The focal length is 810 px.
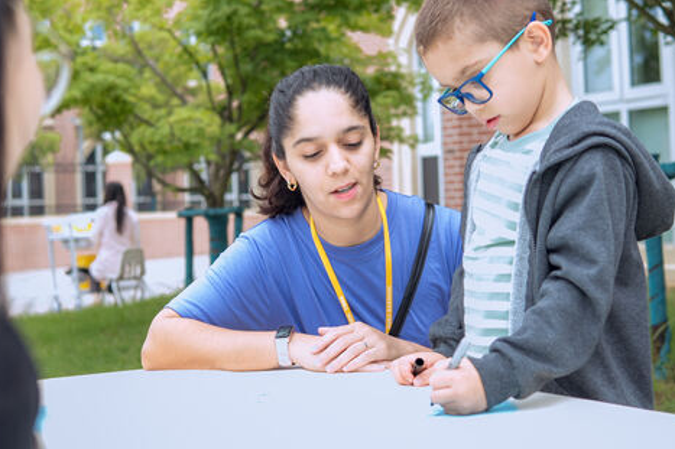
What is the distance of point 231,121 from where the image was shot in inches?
318

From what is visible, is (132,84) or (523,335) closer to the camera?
(523,335)

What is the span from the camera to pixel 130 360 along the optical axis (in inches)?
229

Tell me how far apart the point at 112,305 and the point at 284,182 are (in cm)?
735

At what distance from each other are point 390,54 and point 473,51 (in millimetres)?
7344

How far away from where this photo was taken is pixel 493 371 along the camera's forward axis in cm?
119

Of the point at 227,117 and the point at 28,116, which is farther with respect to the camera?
the point at 227,117

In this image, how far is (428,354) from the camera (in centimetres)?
155

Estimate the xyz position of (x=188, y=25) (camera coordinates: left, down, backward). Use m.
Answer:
(1.27, -1.71, -6.89)

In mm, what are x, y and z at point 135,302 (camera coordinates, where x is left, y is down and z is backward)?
(2254, 869, -9013)

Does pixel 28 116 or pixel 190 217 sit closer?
pixel 28 116

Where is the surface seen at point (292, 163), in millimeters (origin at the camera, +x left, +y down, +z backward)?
(120, -162, -2163)

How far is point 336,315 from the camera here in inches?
88.2

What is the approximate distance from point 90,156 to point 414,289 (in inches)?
1012

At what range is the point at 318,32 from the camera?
701cm

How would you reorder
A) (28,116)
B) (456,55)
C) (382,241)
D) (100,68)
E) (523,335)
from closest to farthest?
(28,116) < (523,335) < (456,55) < (382,241) < (100,68)

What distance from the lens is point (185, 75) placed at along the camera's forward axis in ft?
31.8

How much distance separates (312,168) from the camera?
211 cm

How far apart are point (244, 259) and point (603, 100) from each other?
25.0 feet

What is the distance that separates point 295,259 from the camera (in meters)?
2.23

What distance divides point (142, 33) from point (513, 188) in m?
8.71

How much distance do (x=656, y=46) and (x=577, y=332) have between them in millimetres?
8112

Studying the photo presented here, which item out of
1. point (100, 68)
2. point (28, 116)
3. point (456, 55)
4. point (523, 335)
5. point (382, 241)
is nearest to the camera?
point (28, 116)
